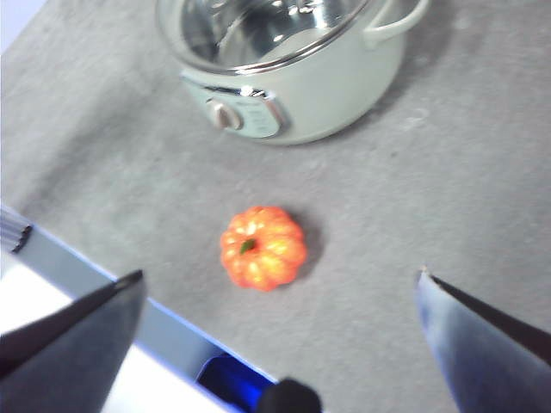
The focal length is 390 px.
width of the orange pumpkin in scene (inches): 3.2
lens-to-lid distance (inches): 18.8
